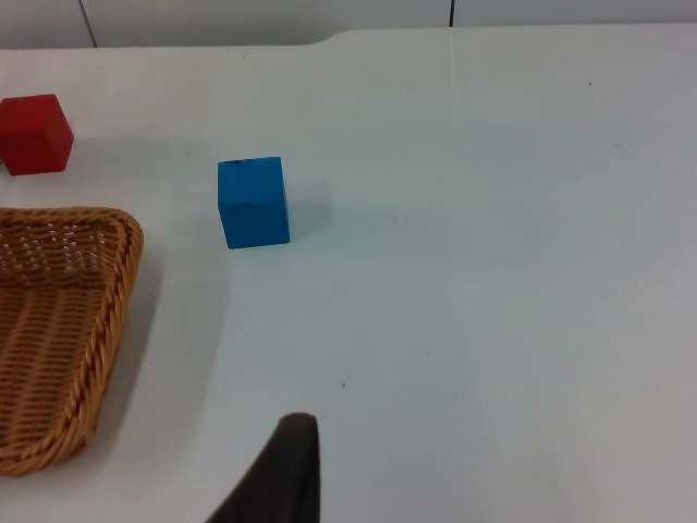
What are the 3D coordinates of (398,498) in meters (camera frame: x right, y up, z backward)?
(0.030, -0.129, -0.393)

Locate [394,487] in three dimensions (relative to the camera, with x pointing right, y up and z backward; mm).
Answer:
(28, -124, -397)

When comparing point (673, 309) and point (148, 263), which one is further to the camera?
point (148, 263)

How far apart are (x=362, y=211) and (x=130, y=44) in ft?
1.31

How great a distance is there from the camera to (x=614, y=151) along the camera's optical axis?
0.59m

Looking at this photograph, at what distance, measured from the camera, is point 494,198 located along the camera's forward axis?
555mm

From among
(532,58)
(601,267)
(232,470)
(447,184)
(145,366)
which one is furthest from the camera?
(532,58)

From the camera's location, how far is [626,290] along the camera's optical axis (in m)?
0.49

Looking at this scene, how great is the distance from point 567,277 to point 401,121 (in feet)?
0.74

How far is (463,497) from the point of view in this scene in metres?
0.39

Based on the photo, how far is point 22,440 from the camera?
410 millimetres

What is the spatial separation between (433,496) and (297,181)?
29.8 centimetres

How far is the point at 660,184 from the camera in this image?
0.56m

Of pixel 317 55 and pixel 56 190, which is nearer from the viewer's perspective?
pixel 56 190

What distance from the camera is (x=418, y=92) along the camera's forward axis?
2.153 ft

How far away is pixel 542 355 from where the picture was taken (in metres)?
0.45

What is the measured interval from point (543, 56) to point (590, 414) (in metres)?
0.41

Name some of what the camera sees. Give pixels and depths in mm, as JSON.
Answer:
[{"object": "blue cube", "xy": [254, 202], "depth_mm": 492}]
